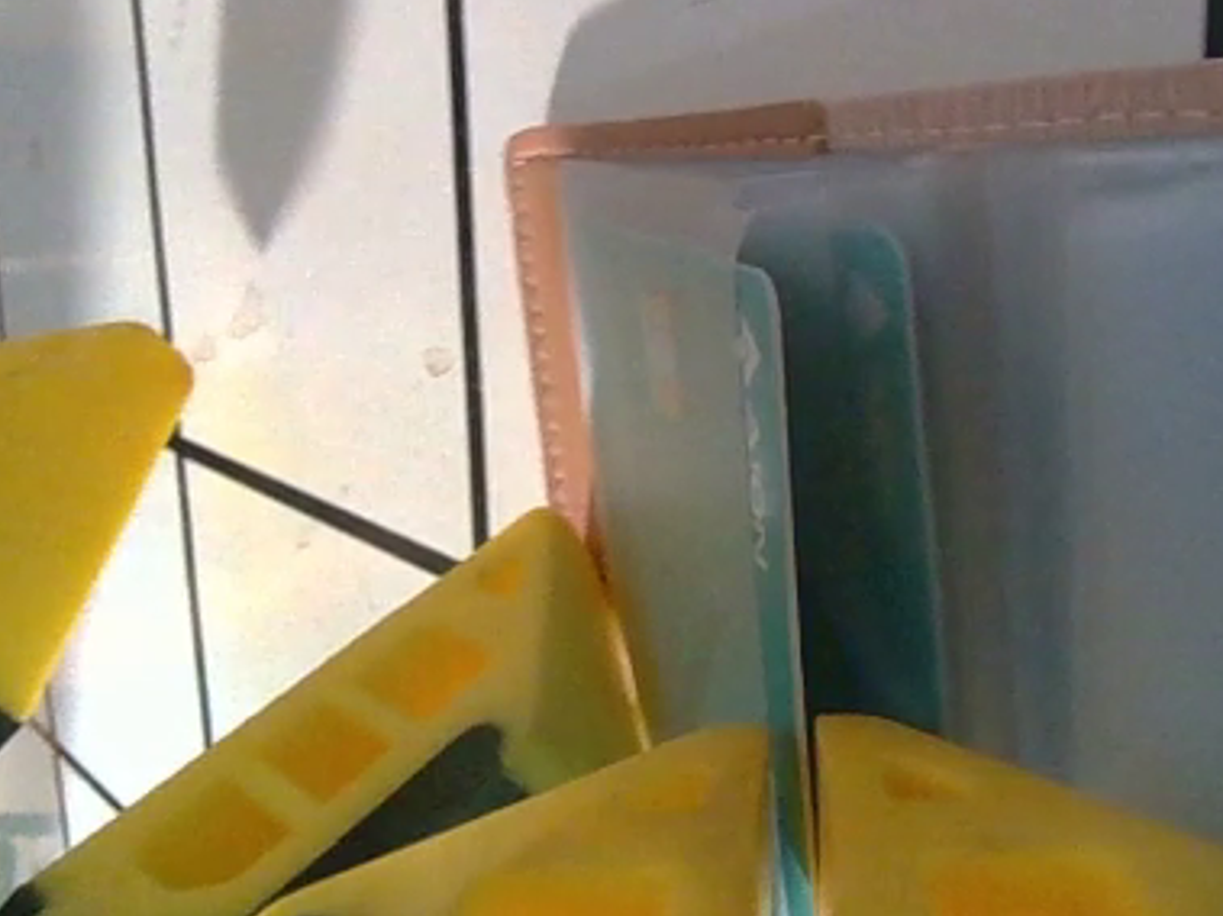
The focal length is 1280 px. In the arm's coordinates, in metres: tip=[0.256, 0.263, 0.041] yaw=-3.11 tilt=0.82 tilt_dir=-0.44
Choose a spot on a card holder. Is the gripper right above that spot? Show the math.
Card holder: pixel (1114, 101)
Going straight down, the gripper lands at: (992, 679)
Offset right in the image ≈ 0.011 m
Offset up in the image ≈ 0.050 m
Image right, in the arm's axes = (cos(yaw), sin(yaw)) = (cos(-3.11), sin(-3.11)) = (-1.000, -0.032)
Image up, in the arm's axes = (-sin(yaw), cos(yaw)) = (0.032, -1.000)
Move = offset right × image right + offset up × image up = 0.011 × (-1.000, -0.032) + 0.050 × (0.032, -1.000) = (-0.009, -0.050) m
Target = tip + move = (0.256, 0.263) + (-0.009, -0.050) = (0.247, 0.213) m
Length of the move = √((-0.009)² + (-0.050)²) = 0.051 m
Lined up (within 0.02 m)? 0.051 ≥ 0.02, so no
